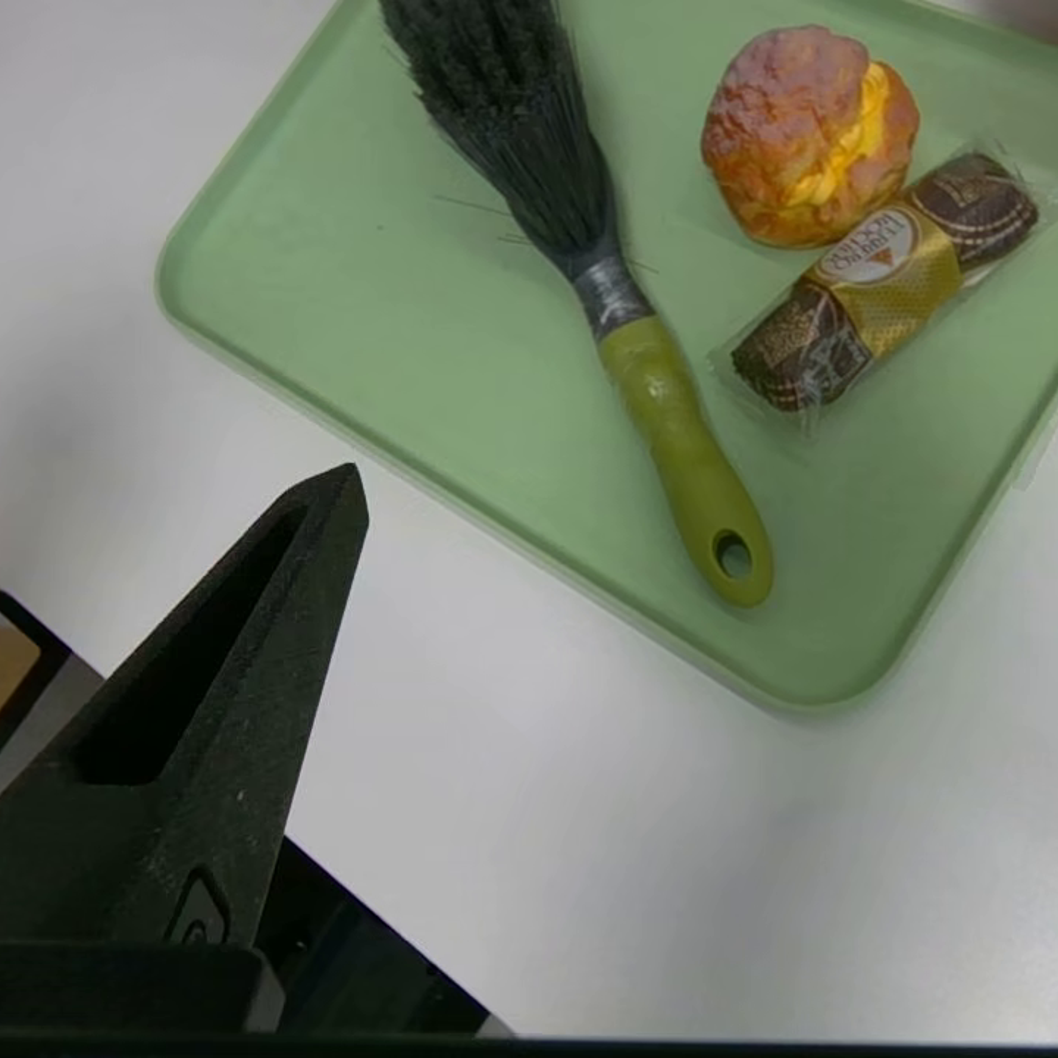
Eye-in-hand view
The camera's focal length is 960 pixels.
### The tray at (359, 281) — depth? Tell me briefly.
From where the picture was taken, the tray at (359, 281) is about 16.6 in away.

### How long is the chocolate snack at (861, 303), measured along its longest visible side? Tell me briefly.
From one end to the other, the chocolate snack at (861, 303) is roughly 4.4 in.

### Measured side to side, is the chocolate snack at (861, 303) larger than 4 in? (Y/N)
N.

